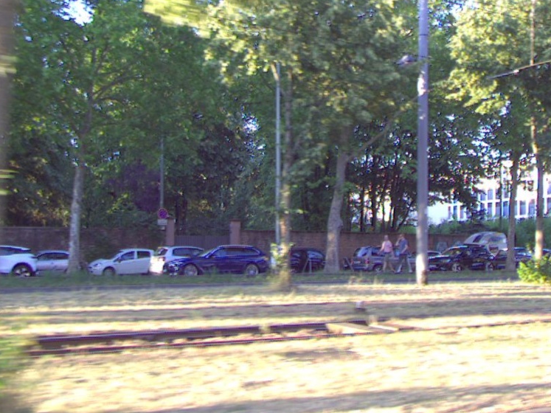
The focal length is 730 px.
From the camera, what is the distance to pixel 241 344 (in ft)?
29.5

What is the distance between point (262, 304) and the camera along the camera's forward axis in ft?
44.6

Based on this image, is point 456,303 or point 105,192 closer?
point 456,303

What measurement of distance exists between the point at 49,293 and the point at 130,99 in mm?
19751

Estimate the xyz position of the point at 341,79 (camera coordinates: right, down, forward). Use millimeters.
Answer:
(1770, -3311, 19925)

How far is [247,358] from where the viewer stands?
7840mm

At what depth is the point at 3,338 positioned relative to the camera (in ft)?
15.1

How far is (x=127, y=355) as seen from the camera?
787cm

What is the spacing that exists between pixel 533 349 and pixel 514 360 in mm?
1110

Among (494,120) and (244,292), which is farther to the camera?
(494,120)

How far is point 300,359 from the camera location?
7.96m

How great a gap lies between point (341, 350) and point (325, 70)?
1088 cm

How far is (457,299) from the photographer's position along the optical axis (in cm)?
1529

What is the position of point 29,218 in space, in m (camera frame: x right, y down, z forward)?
(-15.72, 0.76, 45.82)

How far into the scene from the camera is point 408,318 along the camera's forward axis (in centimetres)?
1203

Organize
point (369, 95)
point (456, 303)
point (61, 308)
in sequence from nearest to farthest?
point (61, 308), point (456, 303), point (369, 95)

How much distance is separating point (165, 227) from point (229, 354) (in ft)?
117

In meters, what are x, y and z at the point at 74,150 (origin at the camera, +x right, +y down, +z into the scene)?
(-8.23, -2.18, 29.52)

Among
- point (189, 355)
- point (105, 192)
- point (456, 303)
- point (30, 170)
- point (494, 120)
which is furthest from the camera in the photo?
point (105, 192)

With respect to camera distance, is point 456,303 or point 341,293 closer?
point 456,303

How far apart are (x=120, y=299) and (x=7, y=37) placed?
1059 centimetres

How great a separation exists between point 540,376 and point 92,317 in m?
6.85

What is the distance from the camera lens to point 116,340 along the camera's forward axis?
9.77 m
